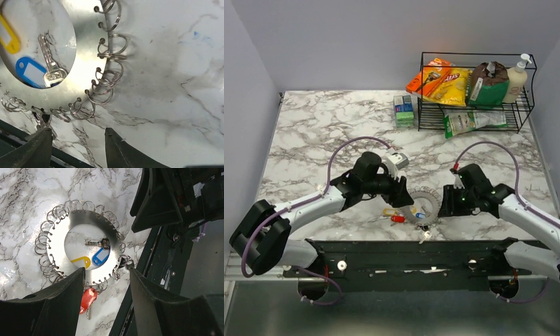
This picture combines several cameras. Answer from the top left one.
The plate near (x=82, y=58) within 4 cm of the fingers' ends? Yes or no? no
